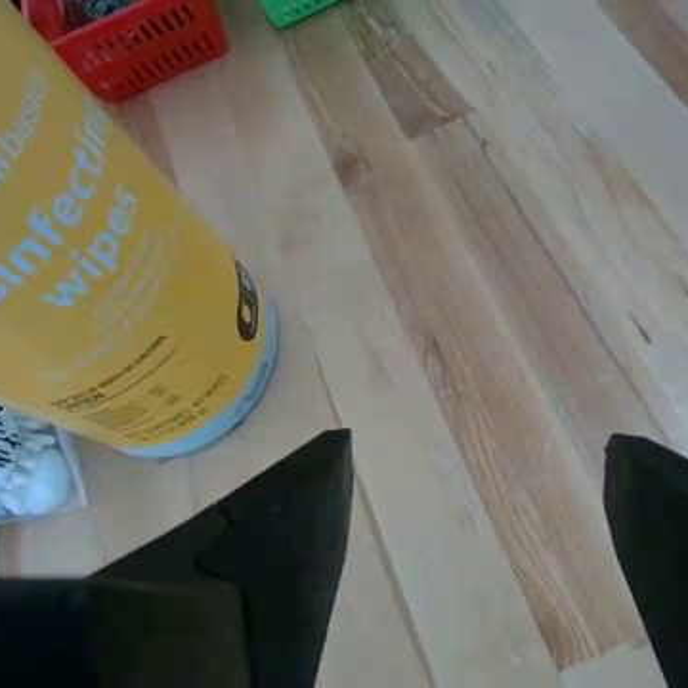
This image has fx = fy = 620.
<question>What is the yellow label at (21, 268)'s position relative to the fingertips, in the tool frame? A rough figure will do. Spell it out.</question>
<answer>twelve centimetres left, two centimetres up, seven centimetres forward</answer>
